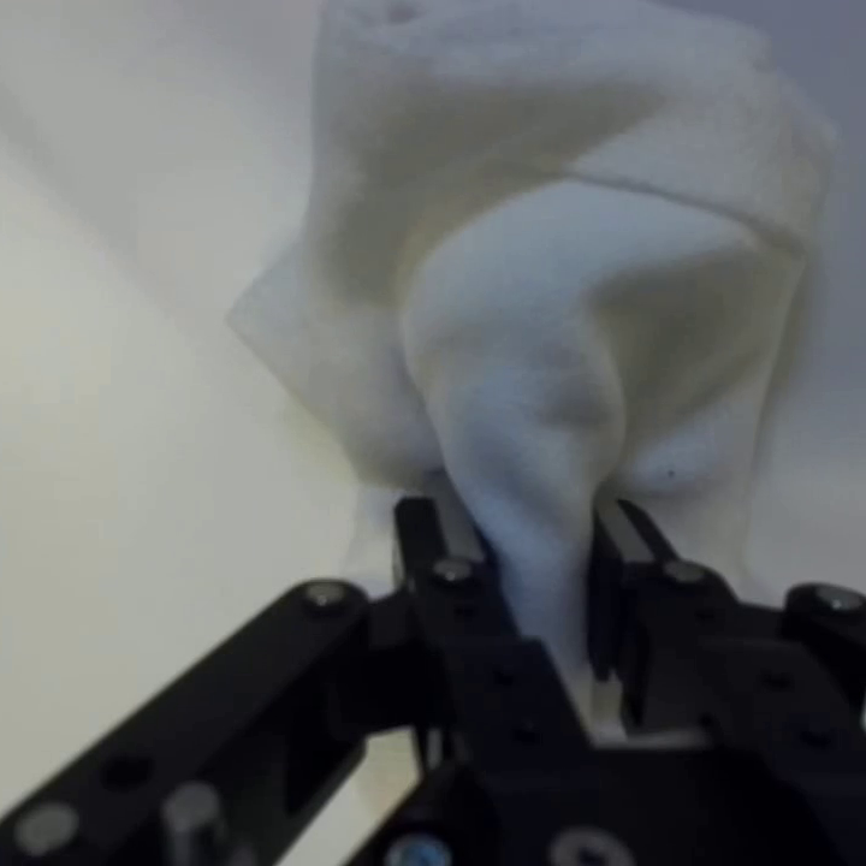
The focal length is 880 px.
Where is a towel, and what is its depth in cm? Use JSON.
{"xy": [517, 308], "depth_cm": 13.8}
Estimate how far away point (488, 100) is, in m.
0.139
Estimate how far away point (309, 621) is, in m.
0.114
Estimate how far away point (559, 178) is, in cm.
14.3
